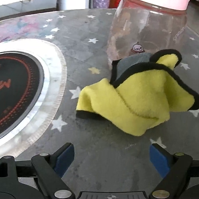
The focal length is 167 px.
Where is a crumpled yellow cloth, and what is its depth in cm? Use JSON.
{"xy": [135, 98], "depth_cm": 17.3}
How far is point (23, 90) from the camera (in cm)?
25.4
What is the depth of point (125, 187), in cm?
17.4
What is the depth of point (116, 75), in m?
0.212
